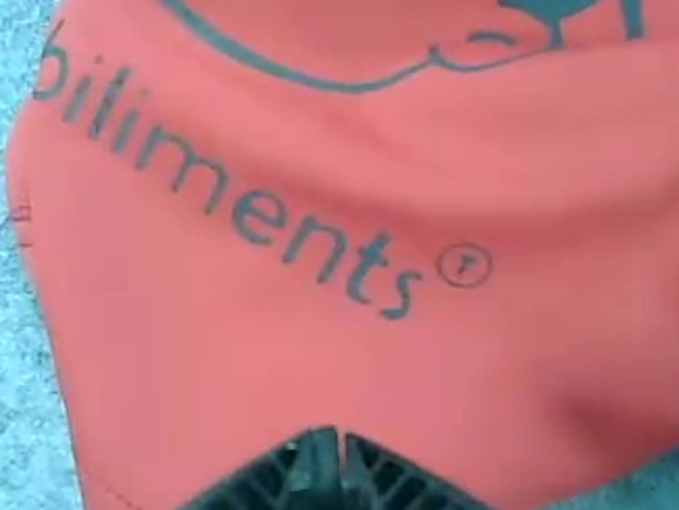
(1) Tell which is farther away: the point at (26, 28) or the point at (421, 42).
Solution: the point at (26, 28)
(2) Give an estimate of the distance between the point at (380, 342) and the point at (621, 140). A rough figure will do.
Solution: approx. 6 cm
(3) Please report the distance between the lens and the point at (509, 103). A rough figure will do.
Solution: approx. 18 cm
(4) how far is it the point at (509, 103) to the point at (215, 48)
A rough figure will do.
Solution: approx. 6 cm
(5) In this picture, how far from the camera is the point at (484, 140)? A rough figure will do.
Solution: approx. 18 cm
